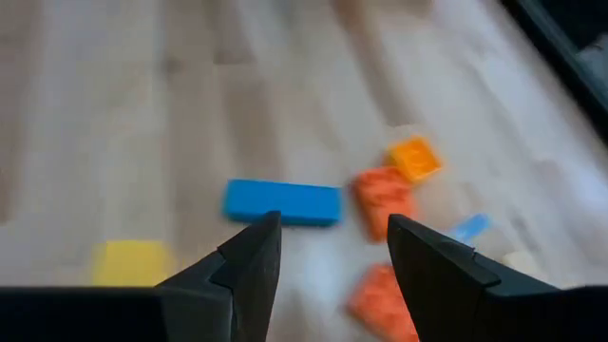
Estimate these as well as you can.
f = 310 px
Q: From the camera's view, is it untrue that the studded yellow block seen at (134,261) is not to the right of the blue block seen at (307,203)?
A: no
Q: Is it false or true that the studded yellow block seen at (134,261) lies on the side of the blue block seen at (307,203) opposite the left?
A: false
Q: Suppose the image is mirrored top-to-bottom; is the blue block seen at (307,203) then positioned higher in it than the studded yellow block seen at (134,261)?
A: no
